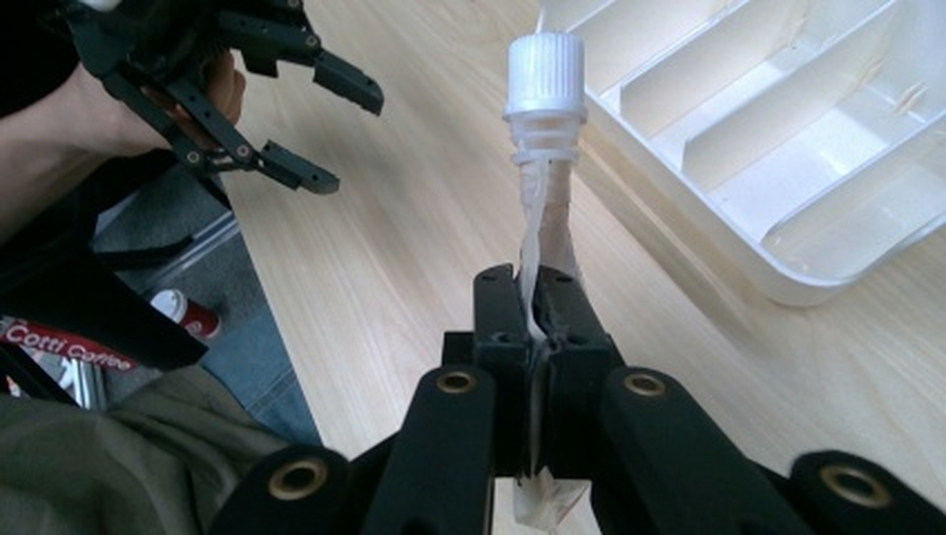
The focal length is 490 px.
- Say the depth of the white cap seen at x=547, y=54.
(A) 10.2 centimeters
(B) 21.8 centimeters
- (A)
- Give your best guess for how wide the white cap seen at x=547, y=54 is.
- 1.6 centimeters.
